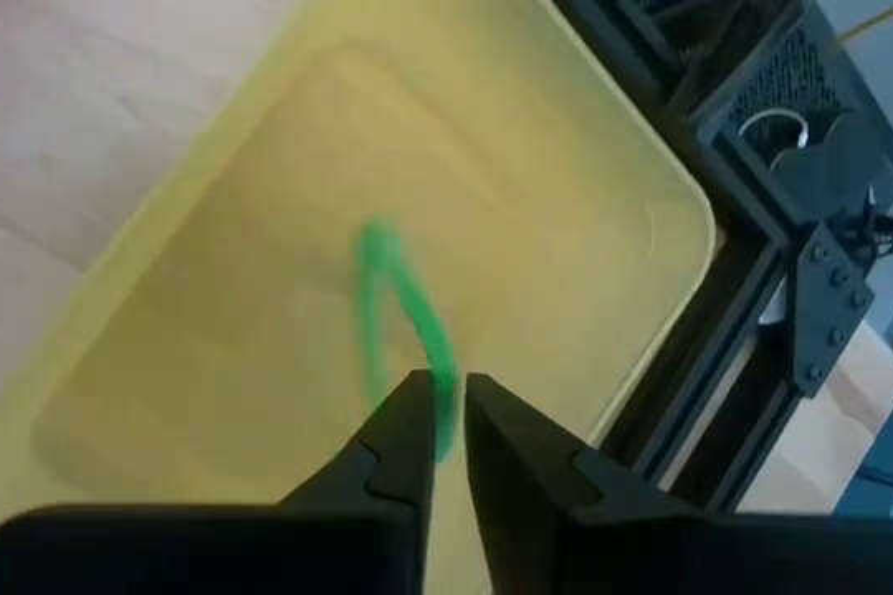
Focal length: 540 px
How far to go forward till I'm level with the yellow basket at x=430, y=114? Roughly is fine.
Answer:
Around 10 centimetres forward.
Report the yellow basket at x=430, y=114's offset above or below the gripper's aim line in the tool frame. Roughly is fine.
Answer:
Go 5 centimetres up.
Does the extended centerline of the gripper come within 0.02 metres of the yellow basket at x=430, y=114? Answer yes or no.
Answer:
no
